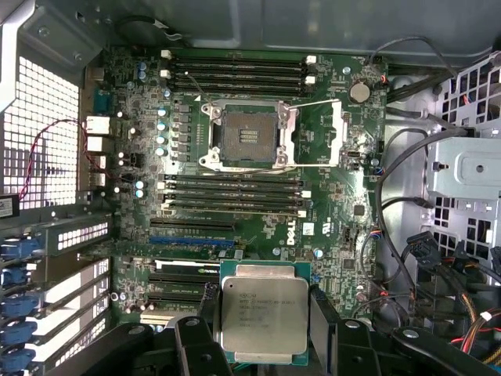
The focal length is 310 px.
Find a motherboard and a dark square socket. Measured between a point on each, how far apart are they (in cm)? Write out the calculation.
Motherboard: pixel (329, 211), depth ≈ 33.2 cm
Dark square socket: pixel (246, 135), depth ≈ 32.8 cm
Offset in the image plane ≈ 12.0 cm
Depth offset = 33.2 − 32.8 = 0.4 cm
Total distance = √(offset in the image plane² + depth offset²) = √(12.0² + 0.4²) = 12.0 cm
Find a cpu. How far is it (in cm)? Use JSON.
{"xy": [261, 312], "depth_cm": 15.2}
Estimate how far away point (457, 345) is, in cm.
25.1
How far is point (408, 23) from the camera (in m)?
0.262
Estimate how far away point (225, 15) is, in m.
0.267
